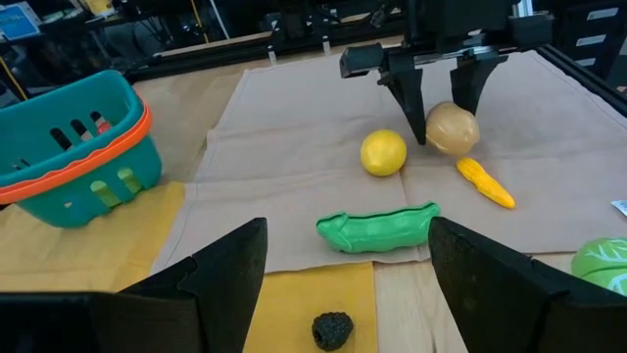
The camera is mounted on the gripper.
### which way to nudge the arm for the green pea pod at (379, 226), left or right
Right.

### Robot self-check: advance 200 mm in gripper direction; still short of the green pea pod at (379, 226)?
No.

